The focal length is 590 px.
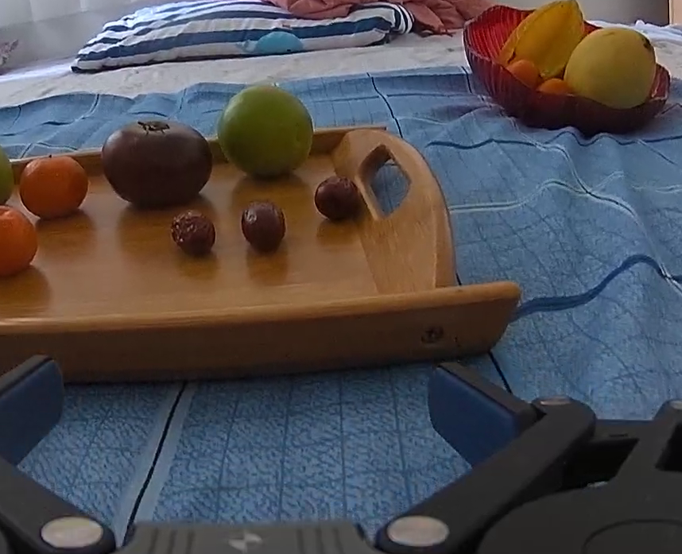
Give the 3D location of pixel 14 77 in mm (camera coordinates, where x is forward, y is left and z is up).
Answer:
(1298, 830, 508)

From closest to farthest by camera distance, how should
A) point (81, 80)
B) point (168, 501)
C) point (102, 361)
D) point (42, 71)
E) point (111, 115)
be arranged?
point (168, 501)
point (102, 361)
point (111, 115)
point (81, 80)
point (42, 71)

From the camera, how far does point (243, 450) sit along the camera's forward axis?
169mm

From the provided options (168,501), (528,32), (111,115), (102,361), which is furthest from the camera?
(111,115)

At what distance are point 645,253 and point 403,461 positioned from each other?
0.525ft

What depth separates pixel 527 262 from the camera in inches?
10.26

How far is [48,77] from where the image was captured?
45.59 inches

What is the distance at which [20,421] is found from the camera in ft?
0.328

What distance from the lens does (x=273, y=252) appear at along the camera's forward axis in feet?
0.910

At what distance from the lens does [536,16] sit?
52.8 cm

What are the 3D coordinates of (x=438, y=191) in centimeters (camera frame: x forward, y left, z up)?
(25.6, -4.3, 3.7)

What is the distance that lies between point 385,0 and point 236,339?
115.5cm

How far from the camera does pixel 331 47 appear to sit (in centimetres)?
108.8

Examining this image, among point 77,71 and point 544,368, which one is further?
point 77,71

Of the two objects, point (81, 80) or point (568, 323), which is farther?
point (81, 80)

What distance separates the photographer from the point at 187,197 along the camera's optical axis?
33.3cm

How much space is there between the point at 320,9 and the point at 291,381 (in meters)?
1.063

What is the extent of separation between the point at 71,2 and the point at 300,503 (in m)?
1.817

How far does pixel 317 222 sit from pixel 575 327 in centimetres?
14.6

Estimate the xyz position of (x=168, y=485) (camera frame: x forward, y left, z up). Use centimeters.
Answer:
(15.5, 4.6, -5.9)

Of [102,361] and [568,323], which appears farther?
[568,323]

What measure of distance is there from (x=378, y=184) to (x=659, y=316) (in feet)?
0.633

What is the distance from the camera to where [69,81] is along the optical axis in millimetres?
1027
